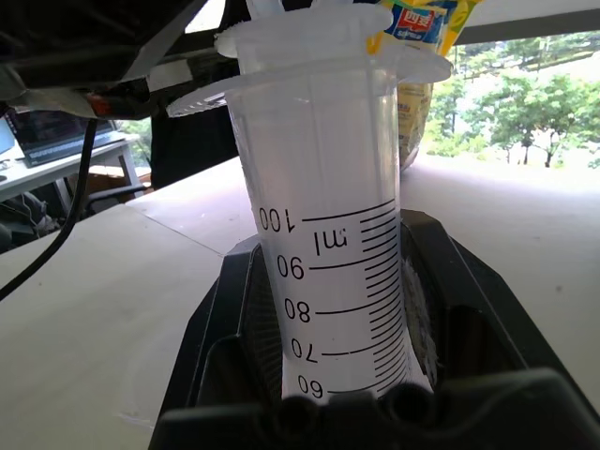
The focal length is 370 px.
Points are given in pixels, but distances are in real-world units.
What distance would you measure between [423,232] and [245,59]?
5.2cm

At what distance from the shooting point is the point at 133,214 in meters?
0.513

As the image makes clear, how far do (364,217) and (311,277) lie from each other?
0.055 feet

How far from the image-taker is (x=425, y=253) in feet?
0.240

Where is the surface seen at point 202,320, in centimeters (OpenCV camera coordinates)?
(-1.7, 1.8, 6.8)

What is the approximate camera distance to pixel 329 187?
0.242 ft

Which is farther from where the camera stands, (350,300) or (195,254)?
(195,254)

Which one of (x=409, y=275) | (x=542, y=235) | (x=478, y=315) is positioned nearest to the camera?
(x=478, y=315)

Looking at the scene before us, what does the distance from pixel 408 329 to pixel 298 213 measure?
0.143 feet

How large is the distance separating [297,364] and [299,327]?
1.1 centimetres

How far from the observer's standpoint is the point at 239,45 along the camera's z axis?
7.3cm

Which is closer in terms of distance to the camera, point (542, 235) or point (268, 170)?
point (268, 170)

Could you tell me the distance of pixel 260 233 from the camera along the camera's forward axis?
0.086 metres

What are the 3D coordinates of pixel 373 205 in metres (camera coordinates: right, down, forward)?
(0.016, -0.004, 0.076)

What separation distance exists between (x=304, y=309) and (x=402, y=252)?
27 millimetres

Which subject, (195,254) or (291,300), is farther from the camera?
(195,254)

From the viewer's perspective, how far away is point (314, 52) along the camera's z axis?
73 mm

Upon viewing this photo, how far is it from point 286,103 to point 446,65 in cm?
4.0

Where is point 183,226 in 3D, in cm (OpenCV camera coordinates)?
(-14.1, 0.2, 47.3)

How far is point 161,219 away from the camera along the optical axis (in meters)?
0.494

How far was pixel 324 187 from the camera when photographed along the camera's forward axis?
7.4cm

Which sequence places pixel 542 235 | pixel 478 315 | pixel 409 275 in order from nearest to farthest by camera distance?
pixel 478 315 < pixel 409 275 < pixel 542 235

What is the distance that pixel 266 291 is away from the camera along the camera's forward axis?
3.40 inches
